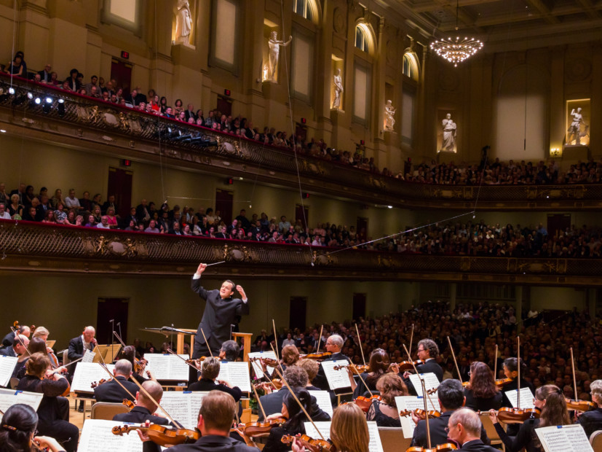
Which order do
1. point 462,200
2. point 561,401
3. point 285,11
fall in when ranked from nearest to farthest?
point 561,401 < point 285,11 < point 462,200

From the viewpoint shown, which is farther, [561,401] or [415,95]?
[415,95]

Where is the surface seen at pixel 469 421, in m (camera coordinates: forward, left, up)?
(5.21, -1.18, -1.37)

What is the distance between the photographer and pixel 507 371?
8353 mm

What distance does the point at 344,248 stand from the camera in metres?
26.2

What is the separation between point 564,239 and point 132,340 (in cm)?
1766

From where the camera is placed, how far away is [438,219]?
3423cm

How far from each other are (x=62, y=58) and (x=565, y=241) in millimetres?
20216

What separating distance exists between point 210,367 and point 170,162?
564 inches

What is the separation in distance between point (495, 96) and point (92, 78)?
22613 mm

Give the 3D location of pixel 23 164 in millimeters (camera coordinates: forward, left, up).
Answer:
(18269, 7137, 1585)

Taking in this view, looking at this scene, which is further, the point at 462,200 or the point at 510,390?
the point at 462,200

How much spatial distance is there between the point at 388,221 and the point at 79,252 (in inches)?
780

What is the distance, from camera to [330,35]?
29.2m

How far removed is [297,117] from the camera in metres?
28.0

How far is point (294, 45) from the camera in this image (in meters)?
27.7

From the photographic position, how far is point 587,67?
33740 millimetres

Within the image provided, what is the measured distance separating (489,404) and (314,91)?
22692 mm

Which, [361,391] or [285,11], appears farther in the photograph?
[285,11]

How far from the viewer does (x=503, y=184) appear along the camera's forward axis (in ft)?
104

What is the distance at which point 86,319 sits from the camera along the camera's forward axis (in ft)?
65.1

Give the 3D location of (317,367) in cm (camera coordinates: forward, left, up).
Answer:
(792, -18, -153)

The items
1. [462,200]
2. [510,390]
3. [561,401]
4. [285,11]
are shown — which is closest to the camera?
[561,401]
